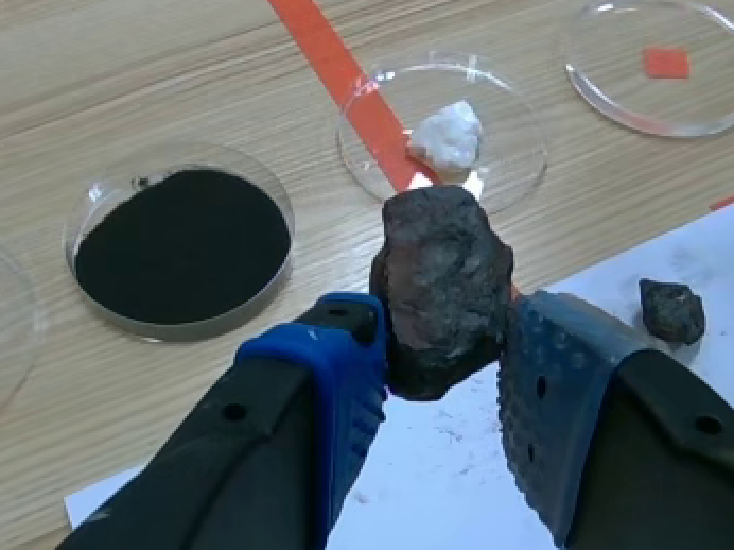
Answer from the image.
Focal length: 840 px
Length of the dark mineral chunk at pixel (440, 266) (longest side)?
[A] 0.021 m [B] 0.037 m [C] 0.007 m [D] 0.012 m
[B] 0.037 m
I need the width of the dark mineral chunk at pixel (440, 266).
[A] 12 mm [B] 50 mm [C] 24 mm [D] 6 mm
[C] 24 mm
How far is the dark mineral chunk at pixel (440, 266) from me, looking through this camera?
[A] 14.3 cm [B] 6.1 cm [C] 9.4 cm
[A] 14.3 cm
